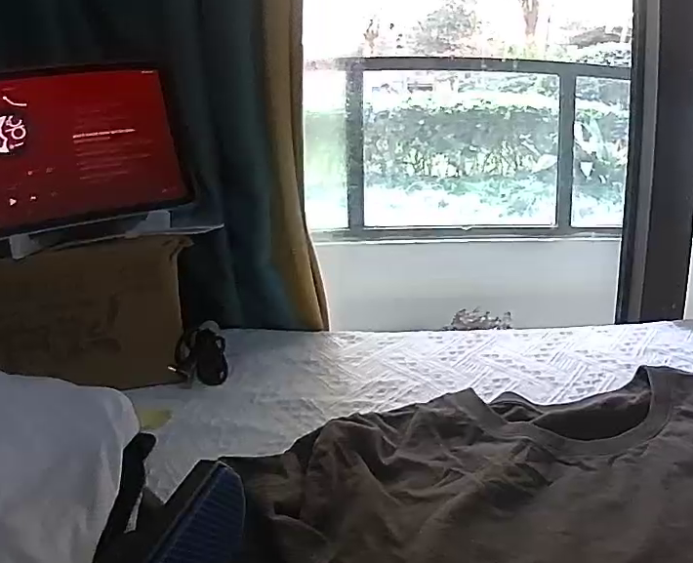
camera proximity the surface at (591,474) vs the surface at (648,266):
The surface at (591,474)
farther from viewpoint the surface at (630,456) vs the surface at (264,410):
The surface at (264,410)
distance from camera to the surface at (632,267):
69 centimetres
depth reading for the surface at (244,254):
60 centimetres
distance camera to the surface at (453,517):
33 centimetres
